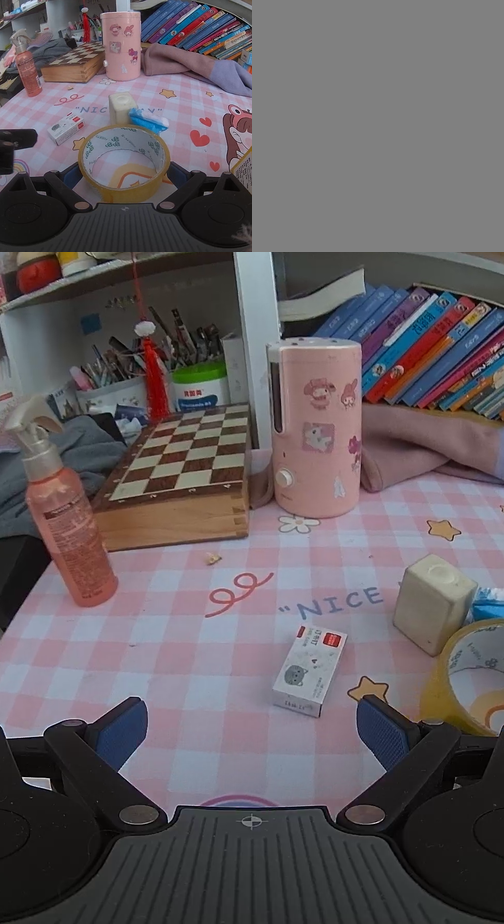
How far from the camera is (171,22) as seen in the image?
1.251 feet

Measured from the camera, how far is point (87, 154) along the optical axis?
0.134 m

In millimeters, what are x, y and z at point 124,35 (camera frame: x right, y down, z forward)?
(-3, -181, 251)

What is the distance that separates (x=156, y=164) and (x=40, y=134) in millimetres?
185

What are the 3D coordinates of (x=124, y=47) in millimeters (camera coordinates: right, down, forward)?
(-3, -162, 269)

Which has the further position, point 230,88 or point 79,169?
point 230,88

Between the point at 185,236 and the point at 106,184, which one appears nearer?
the point at 185,236

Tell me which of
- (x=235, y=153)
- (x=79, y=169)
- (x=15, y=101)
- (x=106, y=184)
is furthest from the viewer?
(x=15, y=101)

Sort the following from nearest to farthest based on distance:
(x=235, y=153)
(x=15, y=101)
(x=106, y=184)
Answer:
(x=106, y=184), (x=235, y=153), (x=15, y=101)

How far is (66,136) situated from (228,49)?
1.807 feet

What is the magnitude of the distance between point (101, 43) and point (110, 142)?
1.453 feet

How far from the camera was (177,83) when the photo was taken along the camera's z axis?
0.321 m

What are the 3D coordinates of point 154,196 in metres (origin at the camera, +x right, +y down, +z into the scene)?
(0.031, 0.077, 0.143)

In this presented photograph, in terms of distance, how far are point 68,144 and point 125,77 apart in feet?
0.656

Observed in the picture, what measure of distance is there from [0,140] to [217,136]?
0.270 metres

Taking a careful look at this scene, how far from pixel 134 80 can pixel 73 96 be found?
142 mm

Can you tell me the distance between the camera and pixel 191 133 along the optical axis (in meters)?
0.209

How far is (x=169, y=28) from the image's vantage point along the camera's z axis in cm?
40.1

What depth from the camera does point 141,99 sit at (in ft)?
0.894

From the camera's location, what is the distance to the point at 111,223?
0.149 ft

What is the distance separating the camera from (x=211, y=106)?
0.260 meters

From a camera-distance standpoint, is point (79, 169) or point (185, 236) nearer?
point (185, 236)

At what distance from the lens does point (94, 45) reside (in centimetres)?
43.4
